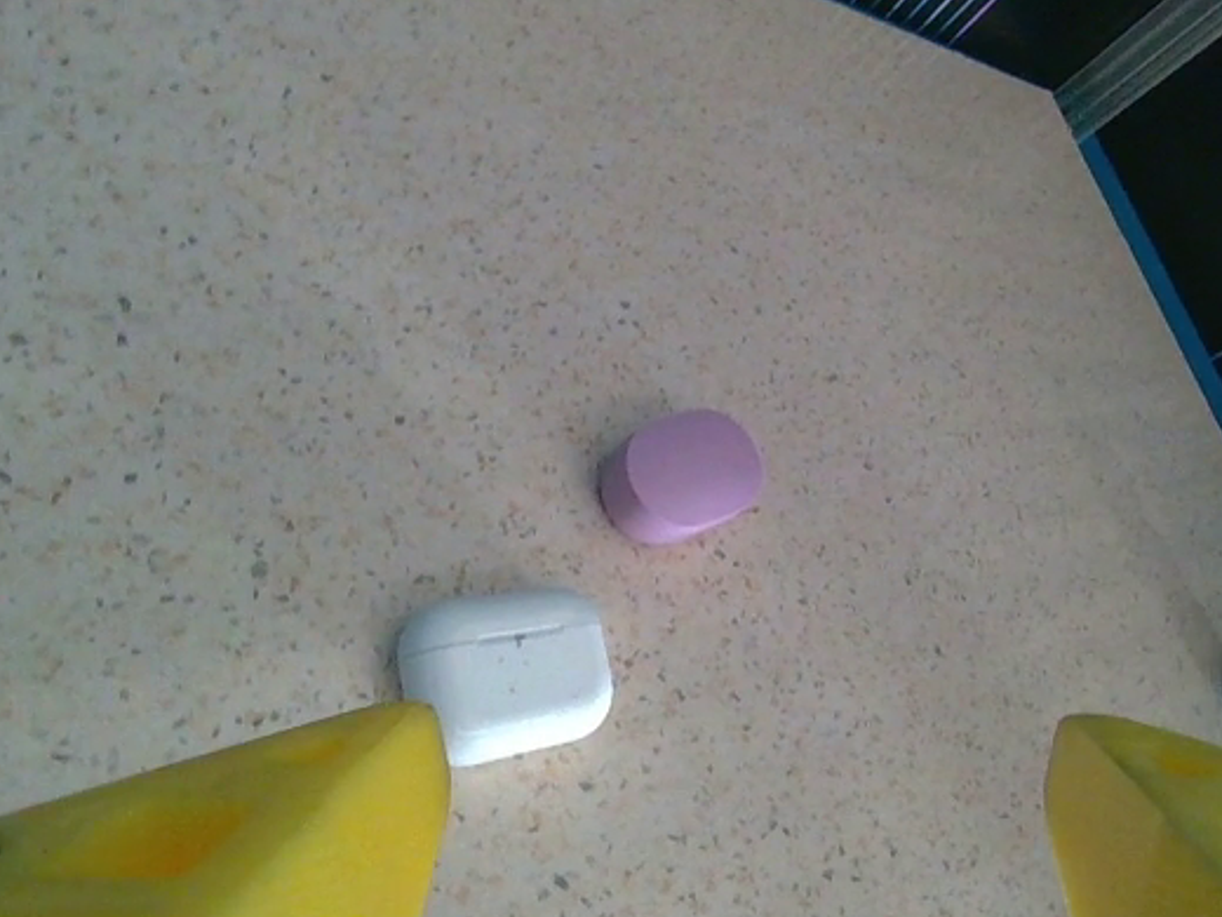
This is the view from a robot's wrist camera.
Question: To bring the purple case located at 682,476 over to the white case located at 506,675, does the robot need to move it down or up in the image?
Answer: Down.

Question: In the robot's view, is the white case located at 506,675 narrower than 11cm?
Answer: Yes.

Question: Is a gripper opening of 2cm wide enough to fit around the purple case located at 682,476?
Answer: No.

